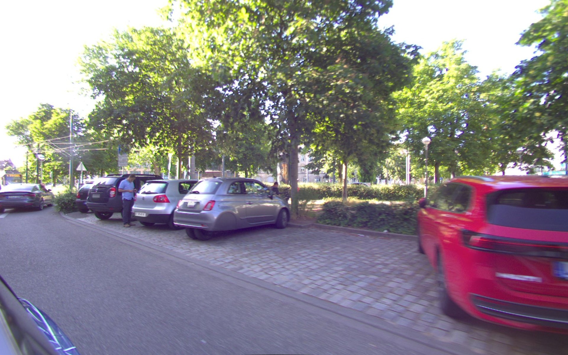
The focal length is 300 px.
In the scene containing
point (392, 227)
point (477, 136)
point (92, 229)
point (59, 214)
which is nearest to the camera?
point (392, 227)

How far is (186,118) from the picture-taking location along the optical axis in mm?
12369

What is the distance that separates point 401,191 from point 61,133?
49.6 metres

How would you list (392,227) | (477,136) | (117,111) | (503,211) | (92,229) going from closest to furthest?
1. (503,211)
2. (392,227)
3. (92,229)
4. (117,111)
5. (477,136)

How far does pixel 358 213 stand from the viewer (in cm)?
867

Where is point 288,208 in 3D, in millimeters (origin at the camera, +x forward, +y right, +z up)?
(8890, 258, -928)

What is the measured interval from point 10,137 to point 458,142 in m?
70.2

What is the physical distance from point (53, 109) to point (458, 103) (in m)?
61.9

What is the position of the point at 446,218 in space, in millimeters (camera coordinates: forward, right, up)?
(3354, 1899, -465)

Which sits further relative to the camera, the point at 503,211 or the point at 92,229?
the point at 92,229

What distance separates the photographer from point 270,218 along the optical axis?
8.10 m

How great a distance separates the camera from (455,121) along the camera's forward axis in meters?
22.9

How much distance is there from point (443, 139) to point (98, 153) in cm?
5015

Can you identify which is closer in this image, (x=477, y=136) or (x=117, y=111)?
(x=117, y=111)

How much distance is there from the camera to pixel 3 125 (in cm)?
5638

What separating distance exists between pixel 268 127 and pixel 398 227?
22.6ft

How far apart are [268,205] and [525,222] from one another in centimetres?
618

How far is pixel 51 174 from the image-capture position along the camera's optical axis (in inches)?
1705

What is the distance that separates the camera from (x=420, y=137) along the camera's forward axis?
78.1ft

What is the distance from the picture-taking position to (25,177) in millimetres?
56674

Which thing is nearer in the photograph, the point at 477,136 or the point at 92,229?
the point at 92,229

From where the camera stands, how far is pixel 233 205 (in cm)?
703

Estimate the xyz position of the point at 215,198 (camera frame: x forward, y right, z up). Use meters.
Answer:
(6.80, -1.48, -0.50)
